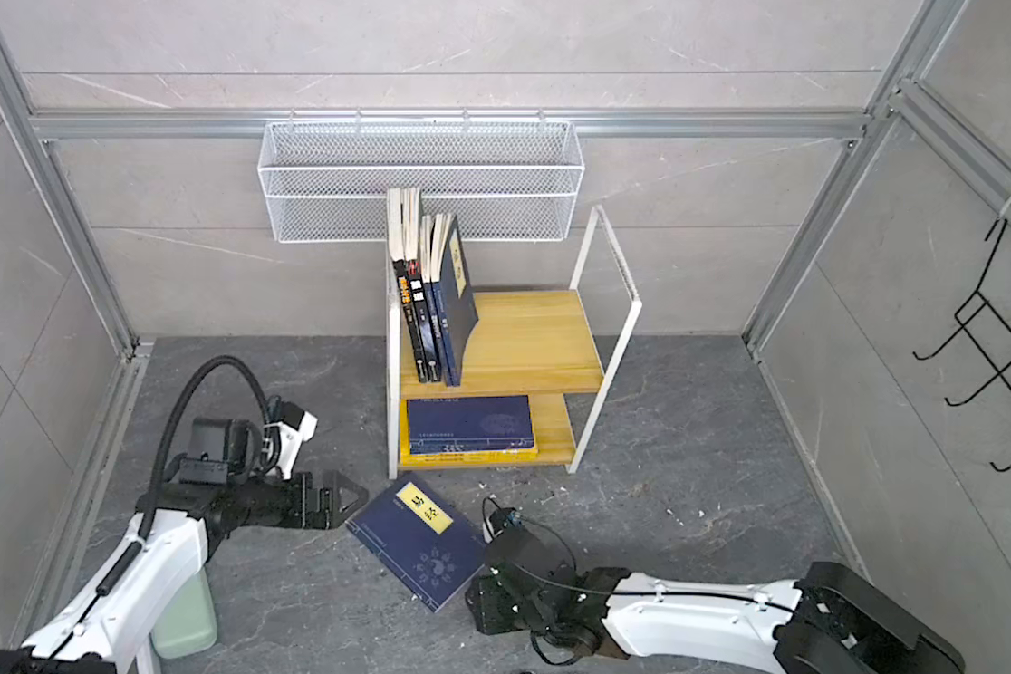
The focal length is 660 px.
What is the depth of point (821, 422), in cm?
111.5
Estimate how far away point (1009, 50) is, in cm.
76.2
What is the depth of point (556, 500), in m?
1.019
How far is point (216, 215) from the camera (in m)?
1.070
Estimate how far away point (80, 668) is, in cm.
42.9
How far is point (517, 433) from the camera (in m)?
0.990
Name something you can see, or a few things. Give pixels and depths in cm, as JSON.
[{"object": "blue book hidden under Lunyu", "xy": [476, 421], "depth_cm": 99.0}, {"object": "black wolf cover book", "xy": [420, 299], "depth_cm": 77.7}, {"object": "blue book", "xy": [434, 227], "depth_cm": 81.6}, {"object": "white wooden two-tier shelf", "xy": [475, 378], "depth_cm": 89.9}]
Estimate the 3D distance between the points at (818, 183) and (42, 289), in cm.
123.6
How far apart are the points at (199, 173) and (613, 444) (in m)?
0.785
